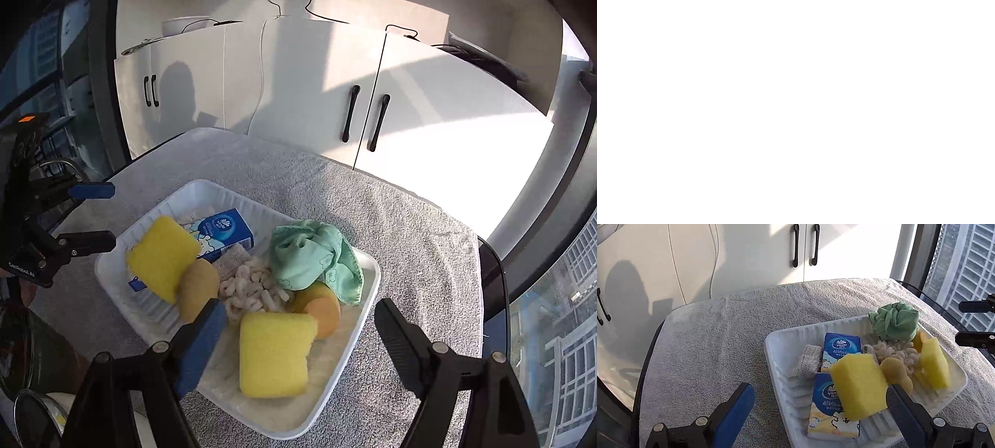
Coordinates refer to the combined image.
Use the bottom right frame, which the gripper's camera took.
**How far off is the grey knit cloth located at (808, 361) from whoever took this picture (cm)? A rough figure will do.**
22

**Can you estimate how wide the grey knit cloth located at (808, 361) actually is (cm)? A rough figure will do.**
3

